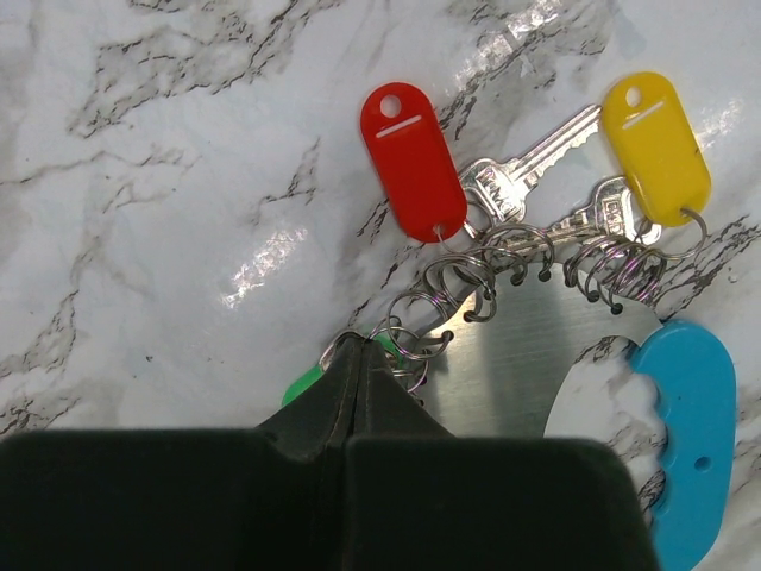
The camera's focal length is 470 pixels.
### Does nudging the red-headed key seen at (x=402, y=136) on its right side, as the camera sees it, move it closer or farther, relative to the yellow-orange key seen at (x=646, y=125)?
farther

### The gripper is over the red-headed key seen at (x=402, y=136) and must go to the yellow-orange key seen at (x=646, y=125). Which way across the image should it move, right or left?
right

